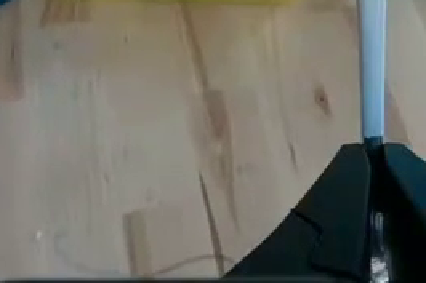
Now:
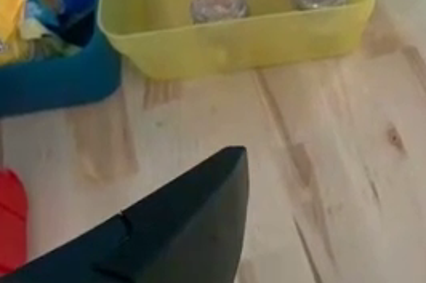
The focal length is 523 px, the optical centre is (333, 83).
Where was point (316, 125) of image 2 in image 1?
[238, 74]
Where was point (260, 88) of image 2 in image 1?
[181, 25]
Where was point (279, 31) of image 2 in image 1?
out of view
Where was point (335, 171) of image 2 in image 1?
[252, 126]
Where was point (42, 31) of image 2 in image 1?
out of view
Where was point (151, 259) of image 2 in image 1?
on the gripper
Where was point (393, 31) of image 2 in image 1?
out of view
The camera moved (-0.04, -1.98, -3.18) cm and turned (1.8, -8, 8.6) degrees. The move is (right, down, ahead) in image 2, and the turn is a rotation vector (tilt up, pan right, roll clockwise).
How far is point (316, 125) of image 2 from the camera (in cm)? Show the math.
Same point in image 1: (238, 74)
Lens distortion: small
Without the rotation = (238, 74) rotated by (-1.8, 8, -8.6) degrees = (313, 99)
Shift in y = 99 − 125 = -26 px
Pixels from centre = 99 − 83 = 16 px
Depth = (focal length × move down − pixels from centre × move ahead) / shift = (523 × (-1.98) − 16 × (-3.18)) / (-26) = (-1035.54 − (-50.88)) / (-26) = -984.66 / (-26) = 37.9 cm
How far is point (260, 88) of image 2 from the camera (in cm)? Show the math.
Same point in image 1: (181, 25)
Lens distortion: small
Without the rotation = (181, 25) rotated by (-1.8, 8, -8.6) degrees = (252, 60)
Shift in y = 60 − 88 = -28 px
Pixels from centre = 60 − 83 = -23 px
Depth = (focal length × move down − pixels from centre × move ahead) / shift = (523 × (-1.98) − (-23) × (-3.18)) / (-28) = (-1035.54 − 73.14) / (-28) = -1108.68 / (-28) = 39.6 cm
